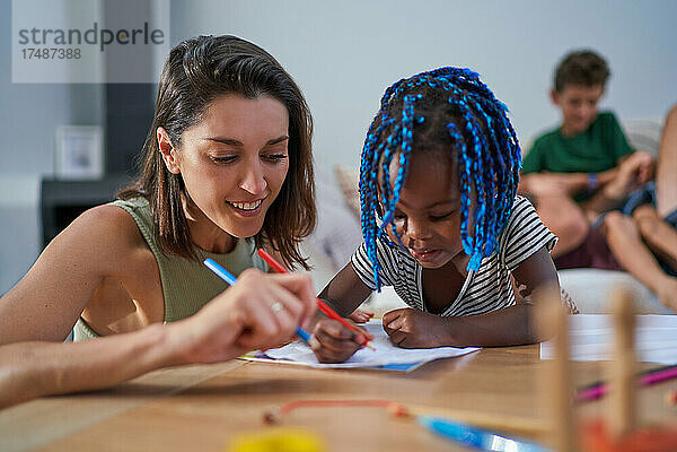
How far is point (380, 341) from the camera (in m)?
0.875
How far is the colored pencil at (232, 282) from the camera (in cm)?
84.6
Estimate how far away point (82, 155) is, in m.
3.158
